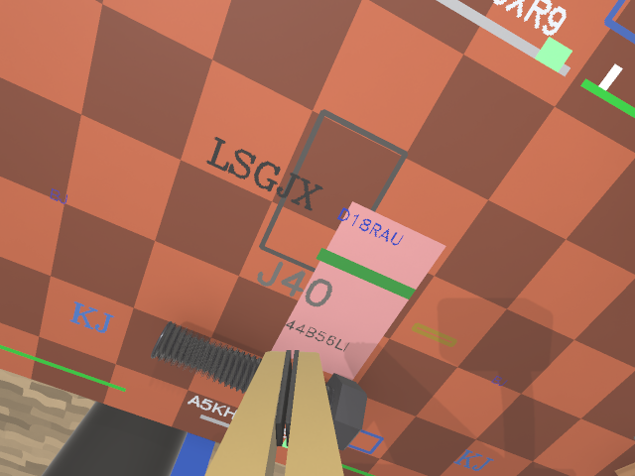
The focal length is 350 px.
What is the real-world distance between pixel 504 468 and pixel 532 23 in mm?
257

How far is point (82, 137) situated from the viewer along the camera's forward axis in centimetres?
15.4

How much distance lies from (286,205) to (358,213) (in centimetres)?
3.4

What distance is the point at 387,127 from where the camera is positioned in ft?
0.489

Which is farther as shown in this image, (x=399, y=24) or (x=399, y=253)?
(x=399, y=253)

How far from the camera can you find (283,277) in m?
0.180

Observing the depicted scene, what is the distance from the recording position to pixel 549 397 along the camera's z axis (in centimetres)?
20.7

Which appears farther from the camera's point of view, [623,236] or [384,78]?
[623,236]

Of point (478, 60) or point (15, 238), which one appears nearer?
point (478, 60)

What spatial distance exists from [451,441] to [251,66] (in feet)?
0.793

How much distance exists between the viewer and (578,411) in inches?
8.29

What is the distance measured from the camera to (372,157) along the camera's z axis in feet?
0.506

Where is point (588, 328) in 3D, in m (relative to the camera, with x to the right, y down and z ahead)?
(0.143, 0.048, 0.187)

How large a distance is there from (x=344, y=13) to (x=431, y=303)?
138mm

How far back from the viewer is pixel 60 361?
0.680 feet

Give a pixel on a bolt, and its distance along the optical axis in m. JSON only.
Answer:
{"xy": [244, 369], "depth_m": 0.180}

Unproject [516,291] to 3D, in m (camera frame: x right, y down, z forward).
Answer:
(0.101, 0.027, 0.179)

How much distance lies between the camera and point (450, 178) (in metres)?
0.157
